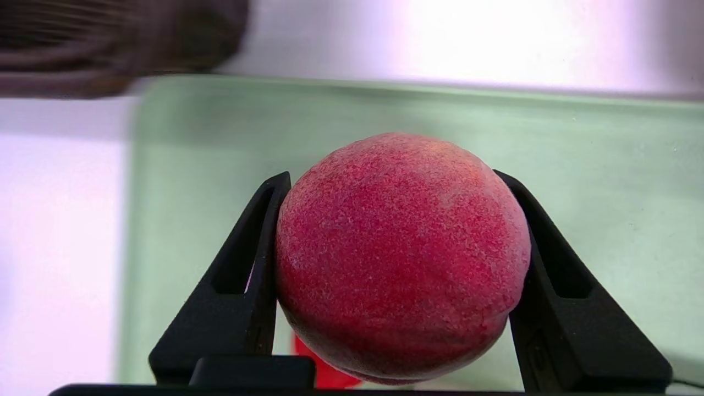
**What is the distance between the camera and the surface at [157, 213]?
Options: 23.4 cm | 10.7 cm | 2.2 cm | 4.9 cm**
23.4 cm

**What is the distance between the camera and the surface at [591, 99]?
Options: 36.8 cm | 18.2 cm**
18.2 cm

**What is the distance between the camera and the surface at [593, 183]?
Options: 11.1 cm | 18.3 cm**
18.3 cm

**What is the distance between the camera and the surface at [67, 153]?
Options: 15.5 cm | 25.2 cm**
25.2 cm

